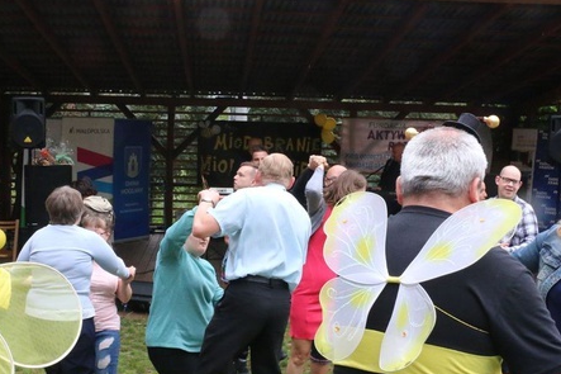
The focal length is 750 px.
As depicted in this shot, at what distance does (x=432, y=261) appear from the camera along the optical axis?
1.61 meters

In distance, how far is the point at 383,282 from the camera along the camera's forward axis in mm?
1672

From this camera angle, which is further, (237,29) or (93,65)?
(93,65)

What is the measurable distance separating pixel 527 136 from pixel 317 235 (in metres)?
9.99

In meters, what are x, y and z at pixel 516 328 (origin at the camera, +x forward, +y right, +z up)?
(1.58, 0.49, -0.29)

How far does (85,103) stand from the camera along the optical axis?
13.7 m

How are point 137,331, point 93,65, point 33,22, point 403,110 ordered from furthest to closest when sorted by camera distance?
point 403,110
point 93,65
point 33,22
point 137,331

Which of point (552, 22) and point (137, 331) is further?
point (552, 22)

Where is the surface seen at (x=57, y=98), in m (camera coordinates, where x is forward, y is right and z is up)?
(13.73, -4.11, 1.64)

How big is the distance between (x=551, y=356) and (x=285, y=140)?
11953 millimetres

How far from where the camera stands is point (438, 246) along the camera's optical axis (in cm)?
161

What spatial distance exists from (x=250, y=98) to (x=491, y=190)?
4.70m

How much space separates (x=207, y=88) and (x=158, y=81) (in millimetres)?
963

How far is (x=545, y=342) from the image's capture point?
1594 millimetres

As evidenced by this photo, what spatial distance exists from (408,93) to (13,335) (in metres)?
12.3

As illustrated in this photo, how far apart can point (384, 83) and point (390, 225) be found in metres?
11.3

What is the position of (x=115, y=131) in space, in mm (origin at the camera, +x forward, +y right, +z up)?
(12780, -2820, 955)

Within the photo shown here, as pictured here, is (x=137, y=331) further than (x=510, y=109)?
No

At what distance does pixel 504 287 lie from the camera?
159 centimetres

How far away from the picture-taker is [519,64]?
11.3 m

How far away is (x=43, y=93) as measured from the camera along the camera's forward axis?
13.8 meters

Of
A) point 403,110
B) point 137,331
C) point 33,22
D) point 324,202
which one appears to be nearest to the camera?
point 324,202

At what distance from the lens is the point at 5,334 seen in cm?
198
